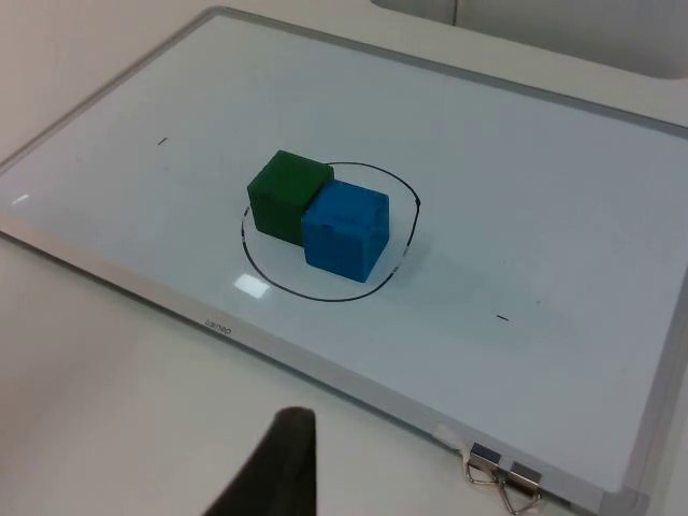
Where along the depth axis is the point at <497, 80>, counting from the camera? Answer in centimetres. Round it.
66
Between the point at <670, 368> and the point at <398, 409>, what's the distance? Answer in centimetres. Round it.
18
Could you estimate how far the point at <540, 385> is from the camera? Answer in centimetres. Round it.
43
How far is the point at <159, 163> from me, looking through this camera? Answer in centimetres. Round it.
60
Say the depth of the point at <434, 197>. Answer in centimetres. Round it.
55
Less than 20 centimetres from the camera: is that where the point at <682, 323> is?
nope
